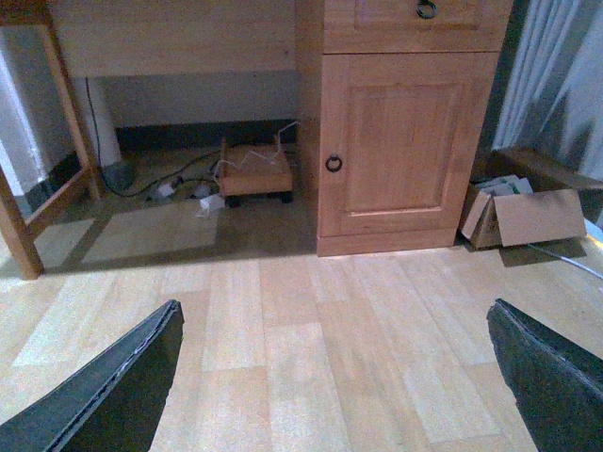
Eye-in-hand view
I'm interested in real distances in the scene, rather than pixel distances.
How far is the point at (x=232, y=224) to the point at (x=440, y=198)?
Answer:
Around 25.4 inches.
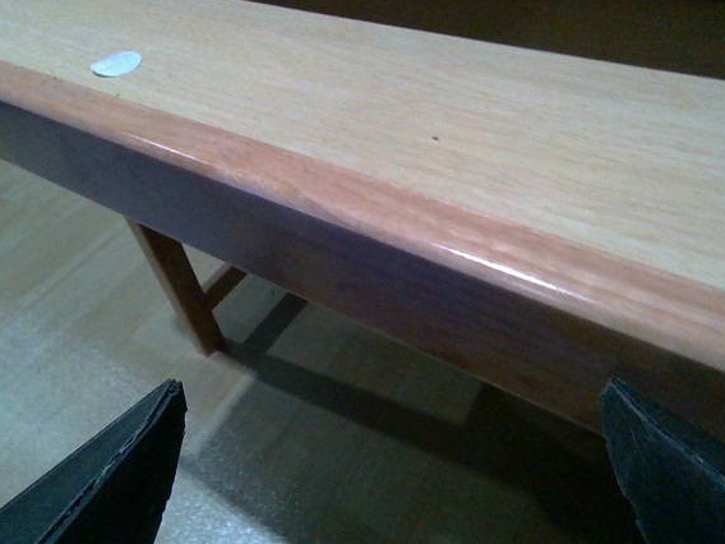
How far is the point at (x=645, y=405) to the pull-out shelf near (x=448, y=141)?
Answer:
Around 4.7 inches.
